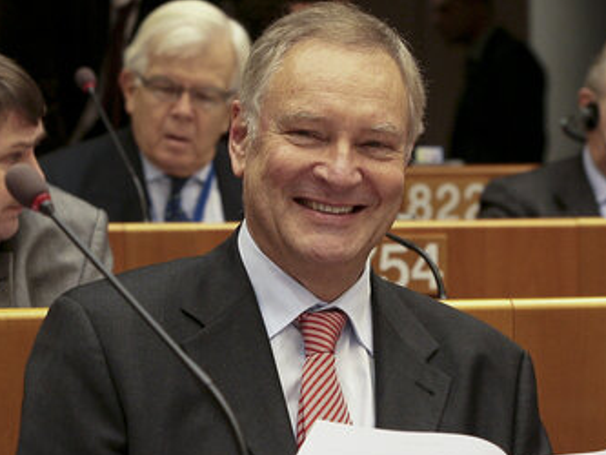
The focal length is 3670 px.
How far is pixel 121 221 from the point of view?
28.5ft

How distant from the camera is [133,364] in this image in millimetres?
4068

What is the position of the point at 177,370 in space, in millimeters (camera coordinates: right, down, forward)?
(-140, 159, 4095)

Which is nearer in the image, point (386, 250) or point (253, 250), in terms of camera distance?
point (253, 250)

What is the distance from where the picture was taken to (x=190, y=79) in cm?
877

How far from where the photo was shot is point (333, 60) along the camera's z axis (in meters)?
4.40

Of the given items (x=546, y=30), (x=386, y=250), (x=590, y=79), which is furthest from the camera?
(x=546, y=30)

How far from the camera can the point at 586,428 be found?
567 centimetres

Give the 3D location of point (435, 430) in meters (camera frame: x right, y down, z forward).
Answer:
(0.15, 0.24, 4.28)

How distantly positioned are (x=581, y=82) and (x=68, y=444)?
13675 mm

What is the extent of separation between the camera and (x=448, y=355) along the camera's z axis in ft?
14.5

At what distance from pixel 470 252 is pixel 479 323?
3.03 meters

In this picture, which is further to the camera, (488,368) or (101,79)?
(101,79)

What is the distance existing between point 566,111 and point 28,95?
454 inches

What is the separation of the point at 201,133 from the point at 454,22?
732 centimetres

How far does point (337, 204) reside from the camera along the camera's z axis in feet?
14.3

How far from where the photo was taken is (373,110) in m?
4.42

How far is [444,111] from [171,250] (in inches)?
374

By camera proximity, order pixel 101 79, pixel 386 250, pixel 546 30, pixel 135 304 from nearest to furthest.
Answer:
1. pixel 135 304
2. pixel 386 250
3. pixel 101 79
4. pixel 546 30

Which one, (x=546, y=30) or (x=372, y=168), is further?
(x=546, y=30)

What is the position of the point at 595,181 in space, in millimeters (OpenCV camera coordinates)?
(750, -119, 9415)

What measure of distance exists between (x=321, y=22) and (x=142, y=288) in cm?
41

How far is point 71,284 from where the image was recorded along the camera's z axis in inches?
242
